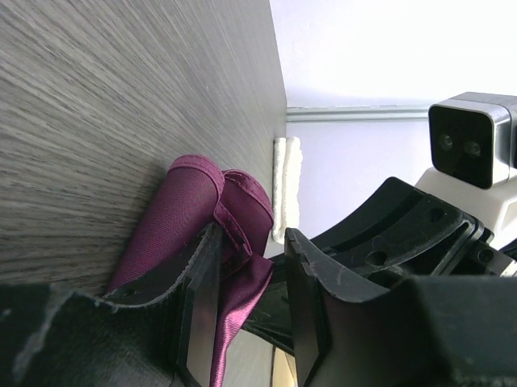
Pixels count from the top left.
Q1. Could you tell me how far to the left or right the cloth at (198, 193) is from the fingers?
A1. 0.021 m left

